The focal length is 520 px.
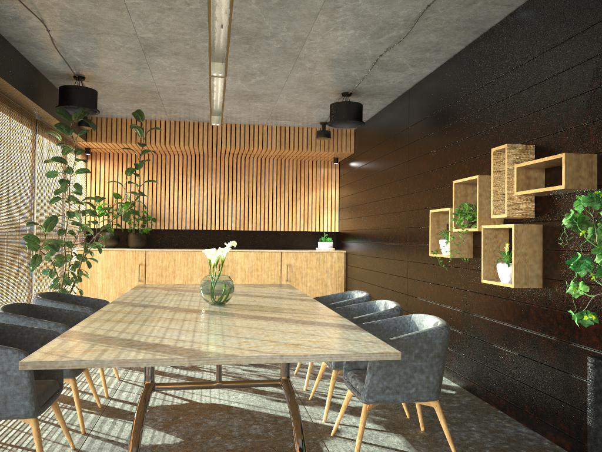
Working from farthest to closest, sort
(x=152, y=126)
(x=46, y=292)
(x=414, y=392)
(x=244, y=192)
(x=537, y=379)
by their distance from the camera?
(x=244, y=192) > (x=152, y=126) > (x=46, y=292) > (x=537, y=379) > (x=414, y=392)

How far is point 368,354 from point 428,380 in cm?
107

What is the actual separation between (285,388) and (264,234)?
7.44m

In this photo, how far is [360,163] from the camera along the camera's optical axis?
9.14 m

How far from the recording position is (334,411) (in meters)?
4.53

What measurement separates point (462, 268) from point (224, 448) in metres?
2.96

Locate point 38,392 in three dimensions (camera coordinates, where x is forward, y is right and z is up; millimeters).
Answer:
(3280, -1651, -1045)

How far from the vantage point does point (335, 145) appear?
9.45 m

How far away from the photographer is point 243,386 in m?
3.24

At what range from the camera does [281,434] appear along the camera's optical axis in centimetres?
400

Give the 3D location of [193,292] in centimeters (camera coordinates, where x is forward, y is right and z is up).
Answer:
(541, -111, -69)

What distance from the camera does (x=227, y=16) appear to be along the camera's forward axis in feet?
10.7

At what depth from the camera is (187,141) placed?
901cm

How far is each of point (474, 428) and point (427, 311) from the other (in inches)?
82.7

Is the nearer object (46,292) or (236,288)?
(46,292)

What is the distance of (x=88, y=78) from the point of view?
6628 mm

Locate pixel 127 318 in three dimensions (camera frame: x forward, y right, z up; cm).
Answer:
(365, -121, -64)

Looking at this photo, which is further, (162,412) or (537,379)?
(162,412)

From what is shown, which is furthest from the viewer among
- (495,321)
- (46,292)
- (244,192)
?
(244,192)

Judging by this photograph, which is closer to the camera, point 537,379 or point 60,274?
point 537,379

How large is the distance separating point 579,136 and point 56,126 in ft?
19.4

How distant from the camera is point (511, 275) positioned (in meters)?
4.20

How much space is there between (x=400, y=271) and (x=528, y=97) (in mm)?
3318
